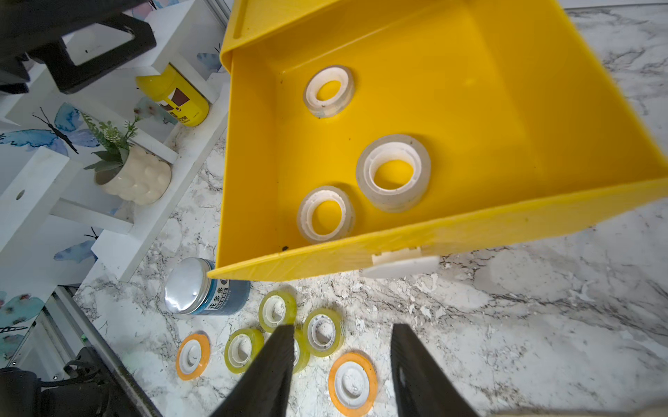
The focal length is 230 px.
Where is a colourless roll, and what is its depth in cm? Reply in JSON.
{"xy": [395, 146], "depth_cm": 15.4}
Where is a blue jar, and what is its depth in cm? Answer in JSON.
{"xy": [200, 296], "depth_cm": 27.2}
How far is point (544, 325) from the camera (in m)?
0.224
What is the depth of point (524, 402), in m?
0.210
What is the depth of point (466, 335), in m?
0.241
